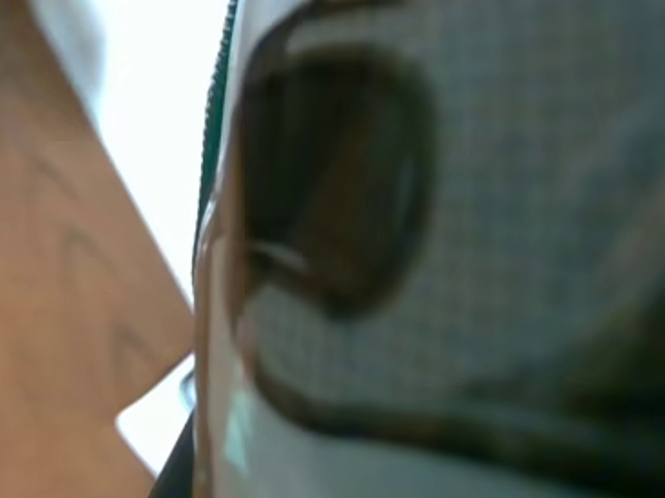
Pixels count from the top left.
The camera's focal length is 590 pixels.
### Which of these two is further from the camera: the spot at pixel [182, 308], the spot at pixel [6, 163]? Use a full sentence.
Of the spot at pixel [182, 308] and the spot at pixel [6, 163], the more remote from the camera is the spot at pixel [182, 308].

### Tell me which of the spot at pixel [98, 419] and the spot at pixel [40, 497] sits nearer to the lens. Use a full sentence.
Of the spot at pixel [98, 419] and the spot at pixel [40, 497], the shallower in depth is the spot at pixel [40, 497].

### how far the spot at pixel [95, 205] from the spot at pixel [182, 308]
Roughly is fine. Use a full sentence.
In the real scene, the spot at pixel [95, 205] and the spot at pixel [182, 308] are separated by 0.15 m, point to point.

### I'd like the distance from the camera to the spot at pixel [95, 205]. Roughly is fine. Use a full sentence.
Along the camera's viewing axis, the spot at pixel [95, 205] is 0.60 m out.

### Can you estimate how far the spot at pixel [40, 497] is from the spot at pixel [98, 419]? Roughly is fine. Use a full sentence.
The vector from the spot at pixel [98, 419] to the spot at pixel [40, 497] has a length of 0.08 m.

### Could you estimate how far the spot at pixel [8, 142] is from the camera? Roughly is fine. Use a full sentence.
Relative to the camera, the spot at pixel [8, 142] sits at a depth of 0.56 m.

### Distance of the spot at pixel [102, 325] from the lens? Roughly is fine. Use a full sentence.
In camera coordinates, the spot at pixel [102, 325] has a depth of 0.55 m.

